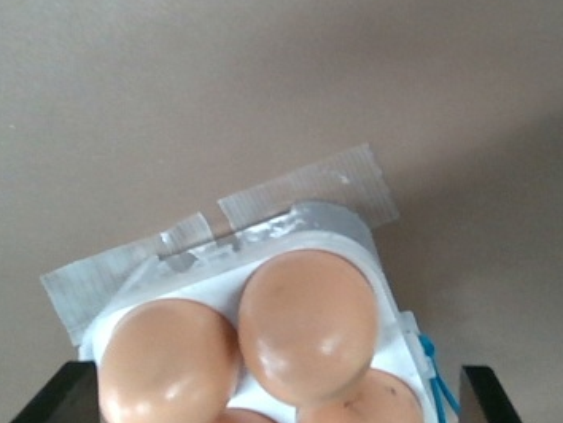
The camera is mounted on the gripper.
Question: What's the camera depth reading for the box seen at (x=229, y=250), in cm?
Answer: The box seen at (x=229, y=250) appears at a camera distance of 20.8 cm.

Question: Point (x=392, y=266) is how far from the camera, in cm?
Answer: From the lens, point (x=392, y=266) is about 22.4 cm away.

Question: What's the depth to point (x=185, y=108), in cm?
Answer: The z-distance from the camera to point (x=185, y=108) is 21.0 cm.

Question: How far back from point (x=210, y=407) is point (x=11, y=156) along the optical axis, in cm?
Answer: Compared with point (x=210, y=407), point (x=11, y=156) is farther from the lens by 3.3 cm.

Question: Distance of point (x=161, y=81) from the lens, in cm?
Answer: The distance between the lens and point (x=161, y=81) is 20.7 cm.

